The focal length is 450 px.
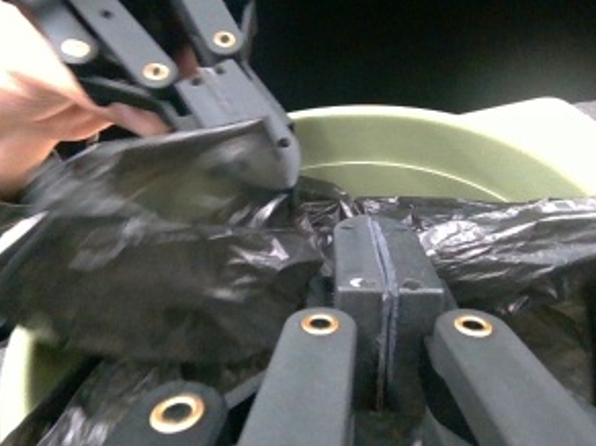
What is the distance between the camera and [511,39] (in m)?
1.159

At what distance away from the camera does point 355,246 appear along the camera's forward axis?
10.1 cm

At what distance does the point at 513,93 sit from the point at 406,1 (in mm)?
450

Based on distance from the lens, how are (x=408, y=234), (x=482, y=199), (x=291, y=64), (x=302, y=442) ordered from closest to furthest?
(x=302, y=442) < (x=408, y=234) < (x=482, y=199) < (x=291, y=64)

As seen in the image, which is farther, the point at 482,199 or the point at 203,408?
the point at 482,199

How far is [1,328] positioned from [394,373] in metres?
0.437

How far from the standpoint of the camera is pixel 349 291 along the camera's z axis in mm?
82

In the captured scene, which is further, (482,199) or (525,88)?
(525,88)

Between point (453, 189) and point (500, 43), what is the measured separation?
1142mm

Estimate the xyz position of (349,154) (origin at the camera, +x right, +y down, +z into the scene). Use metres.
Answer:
(0.028, -0.038, 0.243)

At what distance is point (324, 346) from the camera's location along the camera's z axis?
67 millimetres

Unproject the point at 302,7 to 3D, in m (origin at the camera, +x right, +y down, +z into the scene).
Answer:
(0.011, -0.495, 1.013)

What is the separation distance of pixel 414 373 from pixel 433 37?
47.12 inches

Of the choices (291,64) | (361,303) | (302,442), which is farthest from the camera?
(291,64)

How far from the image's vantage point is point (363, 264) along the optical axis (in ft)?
0.297

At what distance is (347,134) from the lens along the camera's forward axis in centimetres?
23.7

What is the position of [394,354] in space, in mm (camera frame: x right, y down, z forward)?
(18, 25, 84)

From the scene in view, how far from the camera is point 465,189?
226 mm

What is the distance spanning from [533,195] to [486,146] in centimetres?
3.3

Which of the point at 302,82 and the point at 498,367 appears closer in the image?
the point at 498,367

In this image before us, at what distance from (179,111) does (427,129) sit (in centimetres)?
13.5

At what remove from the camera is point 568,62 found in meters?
1.233

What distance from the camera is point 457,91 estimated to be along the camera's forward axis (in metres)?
1.221
